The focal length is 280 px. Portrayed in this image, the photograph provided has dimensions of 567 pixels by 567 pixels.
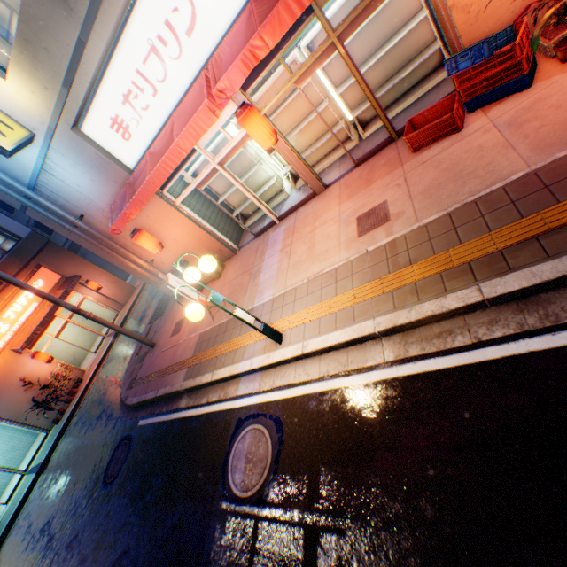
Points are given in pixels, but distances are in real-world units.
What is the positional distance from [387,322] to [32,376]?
1914 centimetres

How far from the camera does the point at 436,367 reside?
3.43 meters

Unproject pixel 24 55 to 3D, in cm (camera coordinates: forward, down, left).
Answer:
(596, -480, 545)

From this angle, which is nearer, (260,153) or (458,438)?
(458,438)

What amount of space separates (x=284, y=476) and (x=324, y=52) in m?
7.41

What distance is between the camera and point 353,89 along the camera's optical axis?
24.0ft

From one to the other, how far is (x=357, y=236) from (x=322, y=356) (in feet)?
8.01

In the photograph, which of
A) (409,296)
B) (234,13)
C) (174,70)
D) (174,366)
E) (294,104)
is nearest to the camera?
(409,296)

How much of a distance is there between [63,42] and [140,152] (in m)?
2.39

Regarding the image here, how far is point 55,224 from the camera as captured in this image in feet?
32.0

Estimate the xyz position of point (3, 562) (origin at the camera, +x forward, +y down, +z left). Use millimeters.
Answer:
(10070, 9897, 9929)

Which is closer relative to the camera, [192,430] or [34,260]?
[192,430]

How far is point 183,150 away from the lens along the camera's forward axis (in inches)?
240

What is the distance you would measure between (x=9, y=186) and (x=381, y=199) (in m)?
10.9

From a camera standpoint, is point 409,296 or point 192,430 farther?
point 192,430

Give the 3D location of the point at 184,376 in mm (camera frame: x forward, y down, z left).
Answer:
(7516, 2478, 2619)

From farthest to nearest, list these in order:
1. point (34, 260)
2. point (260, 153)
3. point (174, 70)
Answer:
1. point (34, 260)
2. point (260, 153)
3. point (174, 70)

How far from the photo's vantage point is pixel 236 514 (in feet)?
14.1

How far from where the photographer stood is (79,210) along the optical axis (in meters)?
9.13

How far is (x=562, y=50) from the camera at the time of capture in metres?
4.14

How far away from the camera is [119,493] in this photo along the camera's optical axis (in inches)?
277

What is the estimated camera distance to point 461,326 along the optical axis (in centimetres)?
347

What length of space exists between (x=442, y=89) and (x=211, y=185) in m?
7.17
